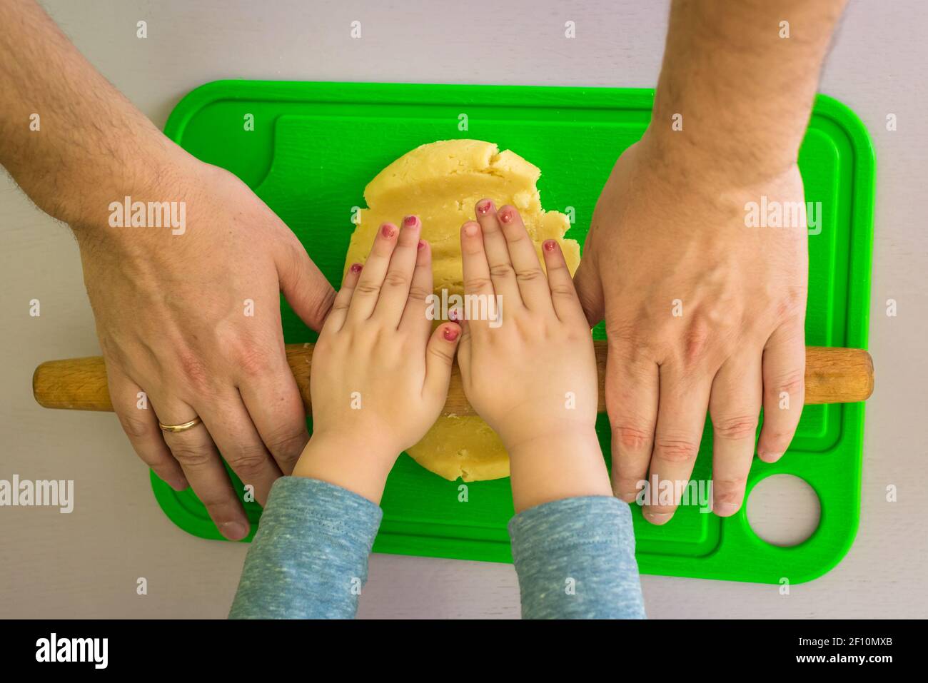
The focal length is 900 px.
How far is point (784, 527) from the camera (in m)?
0.454
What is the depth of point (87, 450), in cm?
50.0
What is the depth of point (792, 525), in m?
0.453
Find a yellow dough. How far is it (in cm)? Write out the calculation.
Location: (442, 218)
Edge pixels: (454, 140), (465, 479)
Apparent span = √((465 - 454)² + (479 - 140)²) = 339 px
Real span ≈ 16.5 cm
Distance from the camera = focal length · real span / apparent span = 900 · 16.5 / 339 = 43.8 cm
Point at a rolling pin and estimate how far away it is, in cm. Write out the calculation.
Location: (91, 380)
Edge pixels: (33, 386), (871, 373)
Apparent span = √((871 - 33)² + (386 - 373)²) = 838 px
Real span ≈ 38.9 cm
Distance from the camera = focal length · real span / apparent span = 900 · 38.9 / 838 = 41.8 cm
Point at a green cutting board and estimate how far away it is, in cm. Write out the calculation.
Location: (575, 170)
Edge pixels: (185, 98), (859, 448)
Apparent span = √((859 - 185)² + (448 - 98)²) = 759 px
Real span ≈ 38.5 cm
Distance from the camera = focal length · real span / apparent span = 900 · 38.5 / 759 = 45.7 cm
